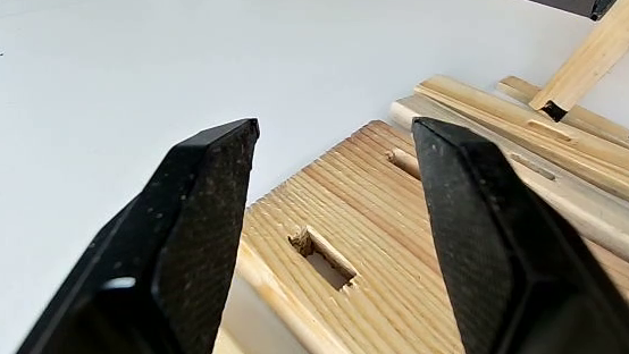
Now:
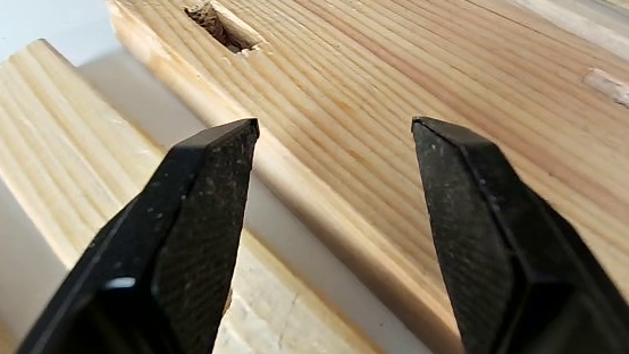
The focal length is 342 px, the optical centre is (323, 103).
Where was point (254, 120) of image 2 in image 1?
on the gripper
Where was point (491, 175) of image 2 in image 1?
on the gripper
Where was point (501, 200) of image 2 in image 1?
on the gripper
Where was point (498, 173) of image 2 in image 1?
on the gripper
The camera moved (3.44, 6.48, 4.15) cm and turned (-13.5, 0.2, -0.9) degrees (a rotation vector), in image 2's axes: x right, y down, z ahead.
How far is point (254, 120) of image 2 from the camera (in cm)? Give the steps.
Match in image 1: it moves with the camera, so can't triangulate
Estimated depth ≈ 9.9 cm
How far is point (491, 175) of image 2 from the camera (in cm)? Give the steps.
Match in image 1: it moves with the camera, so can't triangulate
Estimated depth ≈ 6.5 cm
